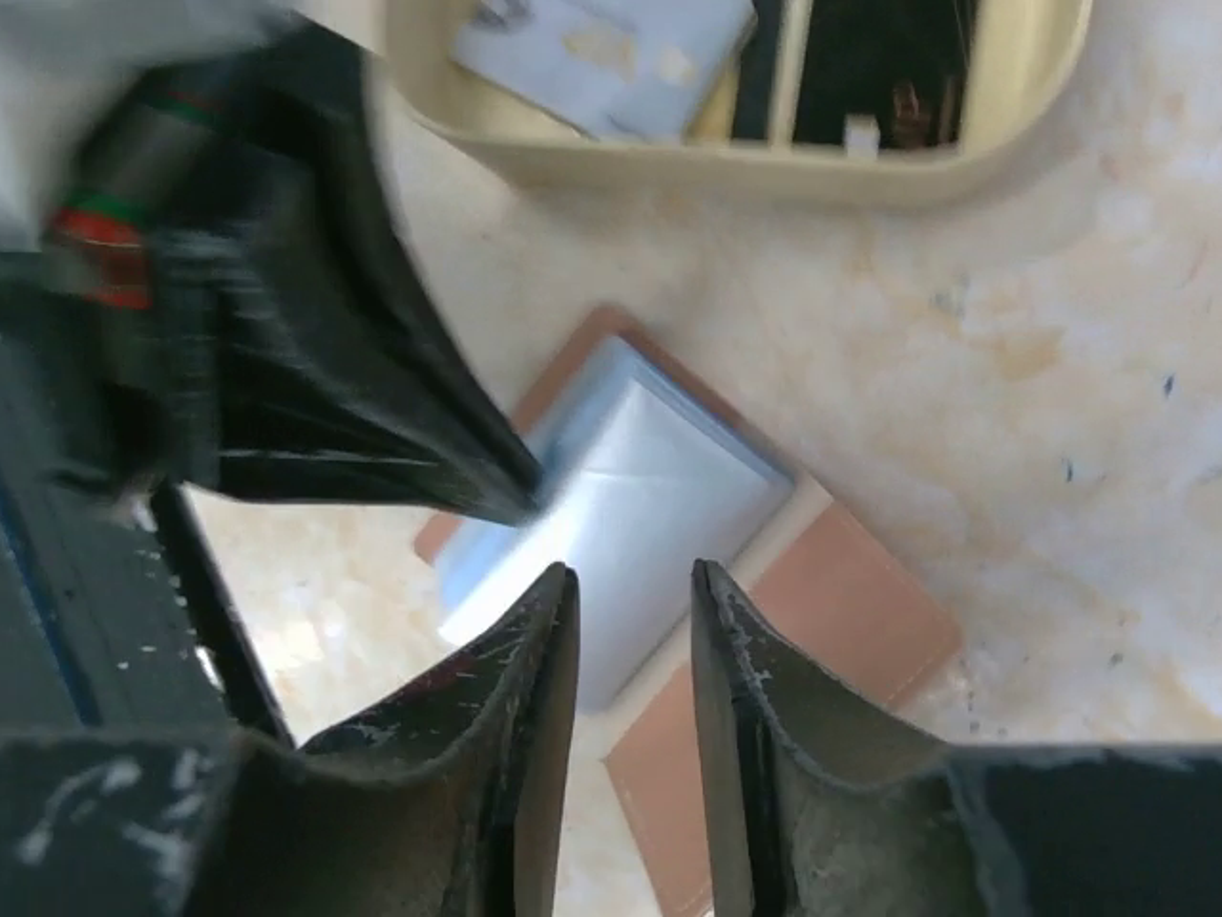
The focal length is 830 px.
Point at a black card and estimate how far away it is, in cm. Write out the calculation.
Pixel: (879, 58)
Edges: (805, 67), (967, 78)
Size in pixels = √((967 - 805)² + (78 - 67)²) = 162 px
Actual size ≈ 4.5 cm
Distance from the camera = focal length × actual size / size in pixels = 830 × 4.5 / 162 = 23.1 cm
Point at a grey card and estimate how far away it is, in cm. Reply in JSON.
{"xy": [611, 48], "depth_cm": 24.7}
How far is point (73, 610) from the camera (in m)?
0.32
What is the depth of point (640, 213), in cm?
26.1
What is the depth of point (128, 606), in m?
0.31
